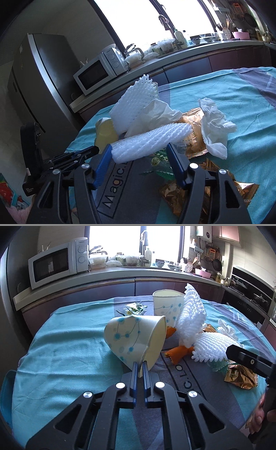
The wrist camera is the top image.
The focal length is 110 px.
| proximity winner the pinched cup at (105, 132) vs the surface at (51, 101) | the pinched cup at (105, 132) |
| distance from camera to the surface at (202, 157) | 12.2 centimetres |
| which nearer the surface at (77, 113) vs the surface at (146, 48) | the surface at (77, 113) |
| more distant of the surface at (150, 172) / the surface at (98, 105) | the surface at (98, 105) |
